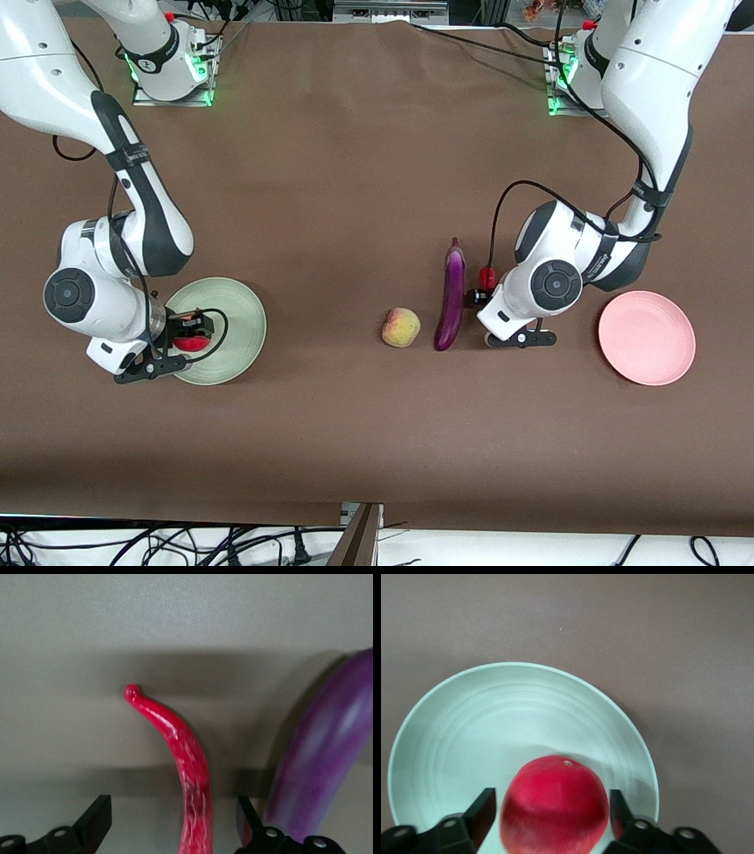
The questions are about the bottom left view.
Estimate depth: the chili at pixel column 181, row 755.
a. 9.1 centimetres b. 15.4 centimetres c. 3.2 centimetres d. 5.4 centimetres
b. 15.4 centimetres
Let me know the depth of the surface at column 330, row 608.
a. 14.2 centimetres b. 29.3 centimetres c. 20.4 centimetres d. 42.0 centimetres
a. 14.2 centimetres
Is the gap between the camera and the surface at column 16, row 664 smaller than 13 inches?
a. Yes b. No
a. Yes
